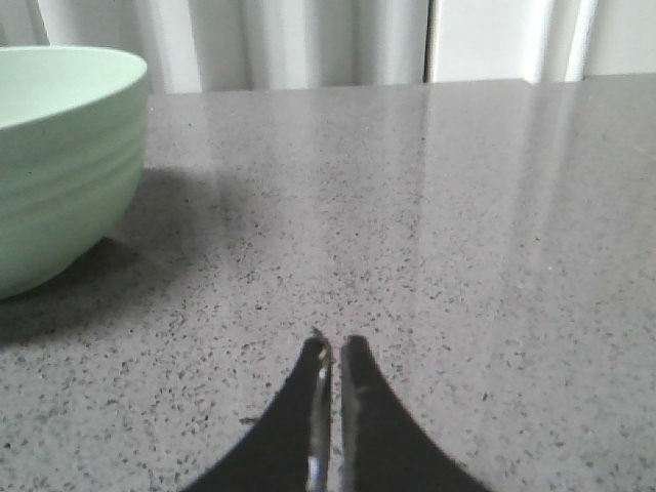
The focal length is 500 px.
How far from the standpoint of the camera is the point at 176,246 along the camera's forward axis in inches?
11.46

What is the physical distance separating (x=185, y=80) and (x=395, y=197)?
1.231 ft

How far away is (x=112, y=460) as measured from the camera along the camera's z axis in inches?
6.64

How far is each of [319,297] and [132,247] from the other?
0.121 m

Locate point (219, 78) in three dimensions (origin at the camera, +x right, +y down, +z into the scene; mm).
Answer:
(-135, -189, 606)

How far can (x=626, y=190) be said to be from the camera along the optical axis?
34.0 centimetres

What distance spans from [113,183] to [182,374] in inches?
3.76

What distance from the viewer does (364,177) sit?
372 mm

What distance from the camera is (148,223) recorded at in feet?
1.037

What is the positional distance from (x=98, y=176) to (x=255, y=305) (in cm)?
9.1

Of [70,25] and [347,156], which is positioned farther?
[70,25]

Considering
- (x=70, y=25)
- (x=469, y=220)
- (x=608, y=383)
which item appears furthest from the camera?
(x=70, y=25)

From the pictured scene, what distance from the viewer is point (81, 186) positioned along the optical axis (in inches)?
8.48

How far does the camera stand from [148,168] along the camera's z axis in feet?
1.303

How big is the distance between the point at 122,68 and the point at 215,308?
15.6cm

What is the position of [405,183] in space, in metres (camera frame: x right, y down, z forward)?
(0.053, -0.037, 0.359)

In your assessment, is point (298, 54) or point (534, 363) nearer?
point (534, 363)

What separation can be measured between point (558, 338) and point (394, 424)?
16.3 centimetres

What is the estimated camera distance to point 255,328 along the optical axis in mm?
226

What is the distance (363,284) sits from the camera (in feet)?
0.833

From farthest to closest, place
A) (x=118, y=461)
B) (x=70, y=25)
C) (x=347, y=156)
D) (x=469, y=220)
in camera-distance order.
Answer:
(x=70, y=25), (x=347, y=156), (x=469, y=220), (x=118, y=461)

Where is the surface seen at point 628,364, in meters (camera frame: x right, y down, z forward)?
(0.118, 0.051, 0.202)

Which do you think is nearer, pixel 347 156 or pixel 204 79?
pixel 347 156
